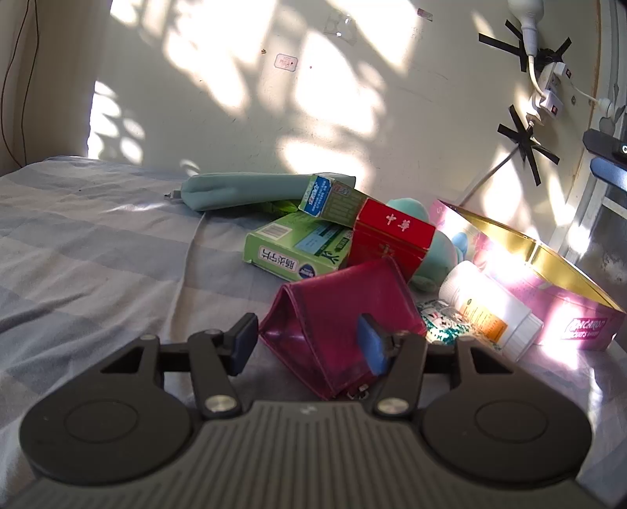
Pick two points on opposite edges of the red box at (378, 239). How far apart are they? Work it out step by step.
Actual size ≈ 5.5 cm
Edges: (353, 229), (422, 259)
Size in pixels = sqrt((422 - 353)^2 + (259 - 229)^2) = 75 px
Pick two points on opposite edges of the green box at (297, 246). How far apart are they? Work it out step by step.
Actual size ≈ 7.9 cm
Edges: (253, 231), (342, 262)
Size in pixels = sqrt((342 - 253)^2 + (262 - 231)^2) = 94 px
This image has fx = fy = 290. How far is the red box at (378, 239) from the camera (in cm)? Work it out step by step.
Distance = focal length * actual size / size in pixels = 290 * 5.5 / 75 = 21.3 cm
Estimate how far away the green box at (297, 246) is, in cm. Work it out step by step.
Distance = focal length * actual size / size in pixels = 290 * 7.9 / 94 = 24.4 cm
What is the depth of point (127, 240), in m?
0.228
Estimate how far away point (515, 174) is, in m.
0.497
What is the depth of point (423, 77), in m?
0.403
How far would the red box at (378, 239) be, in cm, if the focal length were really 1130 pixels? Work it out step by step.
Distance = focal length * actual size / size in pixels = 1130 * 5.5 / 75 = 82.9 cm
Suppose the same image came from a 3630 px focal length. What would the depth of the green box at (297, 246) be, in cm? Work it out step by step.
Distance = focal length * actual size / size in pixels = 3630 * 7.9 / 94 = 305.1 cm
